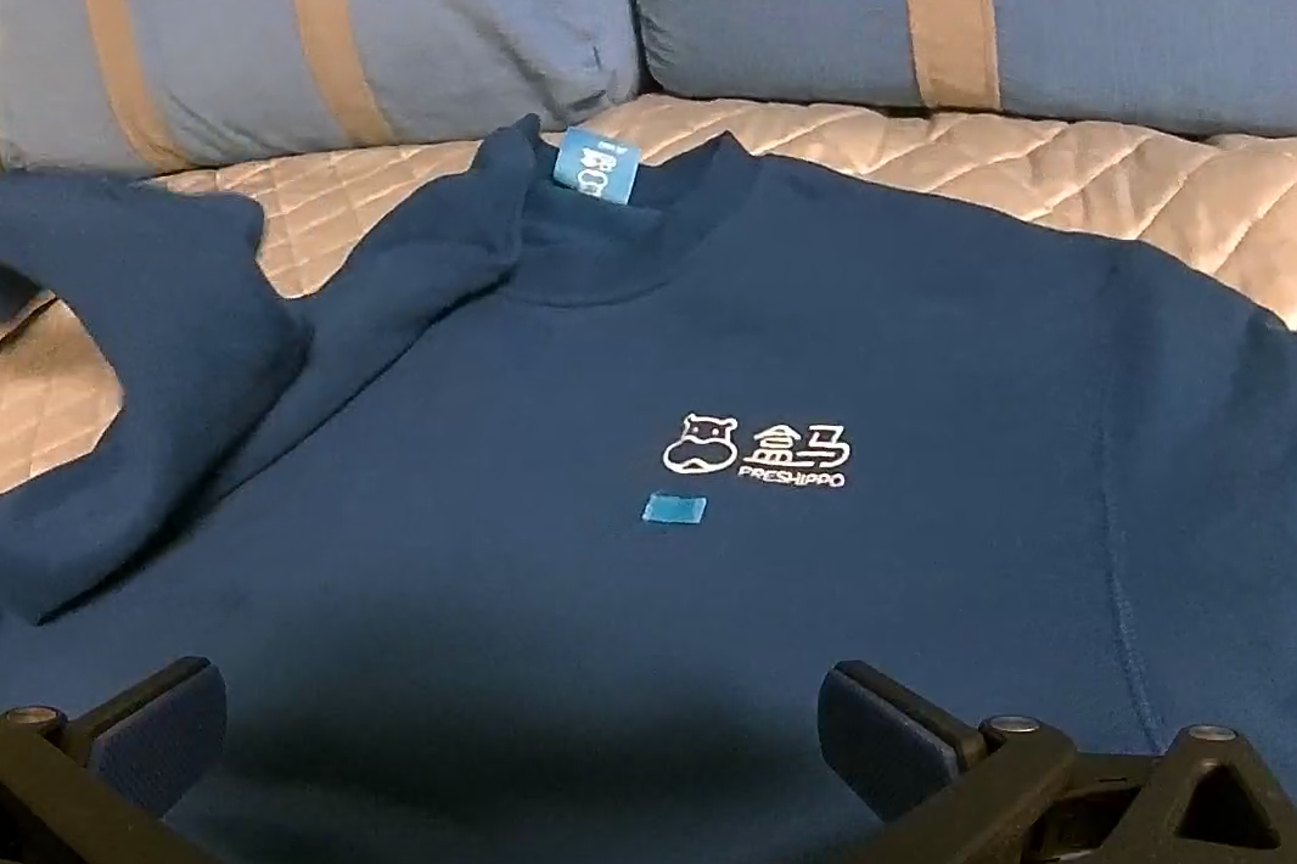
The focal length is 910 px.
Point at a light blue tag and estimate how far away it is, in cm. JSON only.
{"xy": [593, 166], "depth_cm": 42.2}
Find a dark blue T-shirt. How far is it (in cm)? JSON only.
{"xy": [1018, 467], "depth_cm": 24.1}
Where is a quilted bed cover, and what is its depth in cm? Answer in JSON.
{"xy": [1275, 225], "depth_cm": 26.1}
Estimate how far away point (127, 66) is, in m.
0.607
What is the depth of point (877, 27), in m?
0.392
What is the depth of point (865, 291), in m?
0.320
